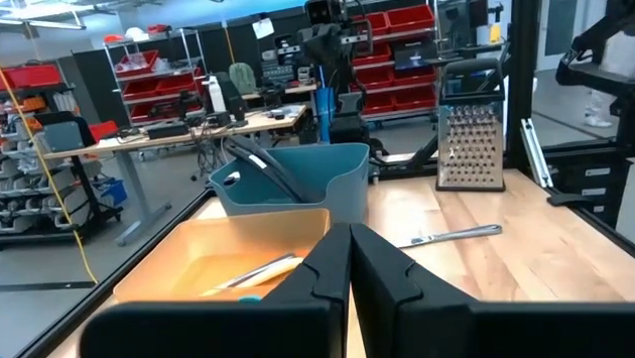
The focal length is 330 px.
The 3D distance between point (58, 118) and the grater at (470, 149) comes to 9.4 ft.
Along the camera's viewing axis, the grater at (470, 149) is 2.1 ft out.
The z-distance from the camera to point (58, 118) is 7.9 ft.
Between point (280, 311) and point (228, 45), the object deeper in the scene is point (228, 45).
